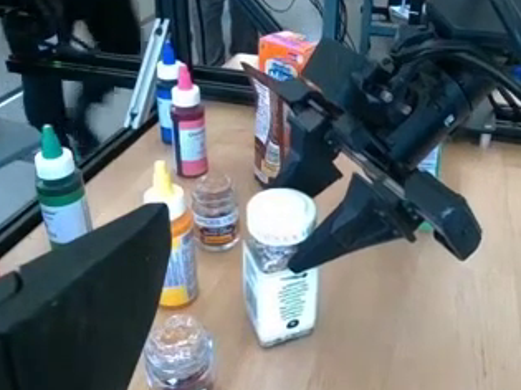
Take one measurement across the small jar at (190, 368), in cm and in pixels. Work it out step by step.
True size ≈ 3.8 cm
Opposite edges: (146, 371), (214, 367)
Apparent size = √((214 - 146)² + (371 - 367)²) = 68 px
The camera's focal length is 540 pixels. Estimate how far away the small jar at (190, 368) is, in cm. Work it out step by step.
Distance = focal length · true size / apparent size = 540 · 3.8 / 68 = 30.2 cm
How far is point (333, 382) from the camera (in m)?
0.35
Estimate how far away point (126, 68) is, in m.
0.79
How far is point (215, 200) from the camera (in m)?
0.45
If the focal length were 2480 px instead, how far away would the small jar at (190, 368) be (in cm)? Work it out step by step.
Distance = focal length · true size / apparent size = 2480 · 3.8 / 68 = 138.6 cm
